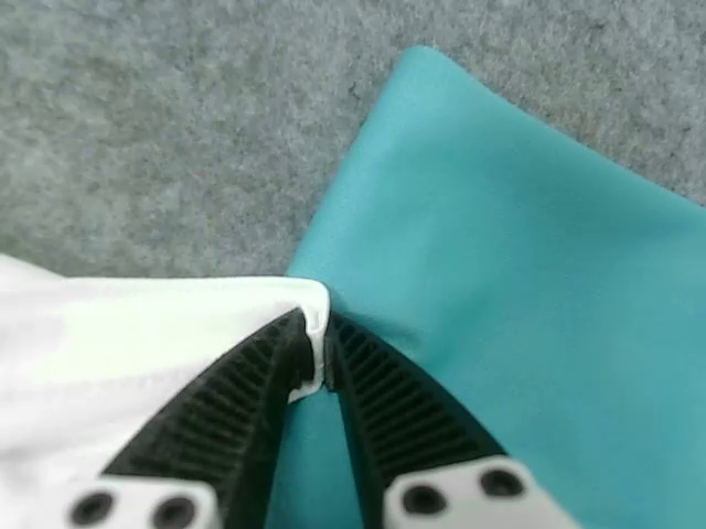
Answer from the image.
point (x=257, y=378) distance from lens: 10.0 cm
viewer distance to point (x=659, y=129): 15.3 cm
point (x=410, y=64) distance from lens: 12.0 cm
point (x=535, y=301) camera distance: 13.5 cm
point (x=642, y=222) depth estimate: 13.3 cm
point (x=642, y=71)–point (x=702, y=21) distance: 3.0 cm
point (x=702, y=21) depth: 15.6 cm
